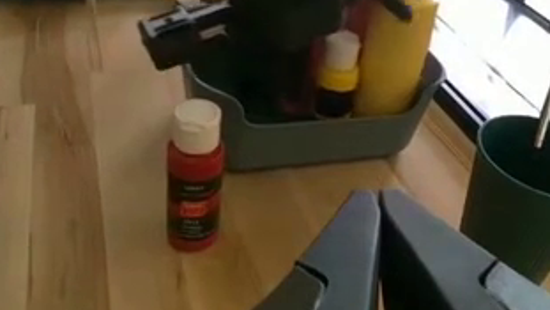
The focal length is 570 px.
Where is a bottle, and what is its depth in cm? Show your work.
Pixel: (197, 155)
Edge pixels: (168, 175), (221, 175)
Apparent size = 221 − 168 = 53 px
Physical size ≈ 3.1 cm
Depth = focal length × physical size ÷ apparent size = 570 × 3.1 ÷ 53 = 33.3 cm
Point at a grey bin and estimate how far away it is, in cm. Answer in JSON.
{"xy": [349, 139], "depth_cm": 45.2}
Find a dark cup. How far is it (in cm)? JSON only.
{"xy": [529, 229], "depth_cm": 32.3}
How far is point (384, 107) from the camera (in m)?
0.459
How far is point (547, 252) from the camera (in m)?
0.335
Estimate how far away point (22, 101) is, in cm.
47.2
